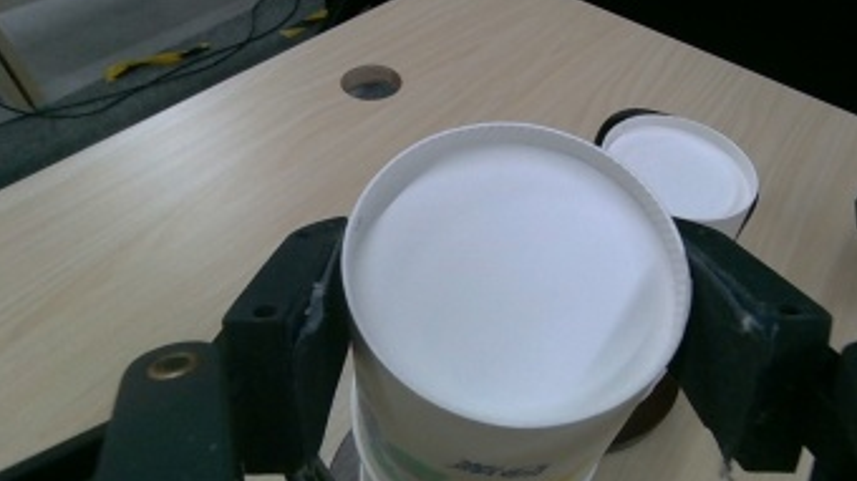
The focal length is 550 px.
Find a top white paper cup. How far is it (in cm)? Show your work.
Position in the image: (686, 162)
Opposite edges: (637, 116), (745, 219)
Apparent size = √((745 − 637)² + (219 − 116)²) = 149 px
Real size ≈ 5.4 cm
Depth = focal length × real size / apparent size = 550 × 5.4 / 149 = 19.9 cm
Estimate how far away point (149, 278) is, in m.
0.309
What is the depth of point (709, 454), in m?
0.263
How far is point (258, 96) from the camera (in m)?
0.424
